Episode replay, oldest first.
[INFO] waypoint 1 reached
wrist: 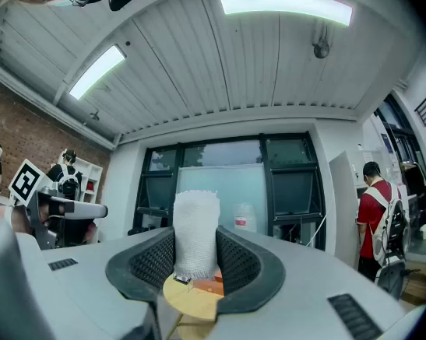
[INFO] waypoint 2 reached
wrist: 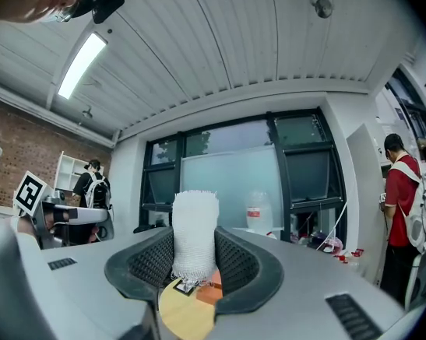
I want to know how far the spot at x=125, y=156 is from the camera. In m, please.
2.23
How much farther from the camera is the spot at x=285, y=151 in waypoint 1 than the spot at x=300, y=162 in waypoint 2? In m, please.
0.44
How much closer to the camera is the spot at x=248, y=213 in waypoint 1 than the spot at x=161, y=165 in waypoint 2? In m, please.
0.90
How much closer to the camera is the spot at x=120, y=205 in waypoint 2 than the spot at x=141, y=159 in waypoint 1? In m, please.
0.50
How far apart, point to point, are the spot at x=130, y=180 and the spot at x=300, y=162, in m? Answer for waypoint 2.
2.98
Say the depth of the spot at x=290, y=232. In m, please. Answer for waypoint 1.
1.86
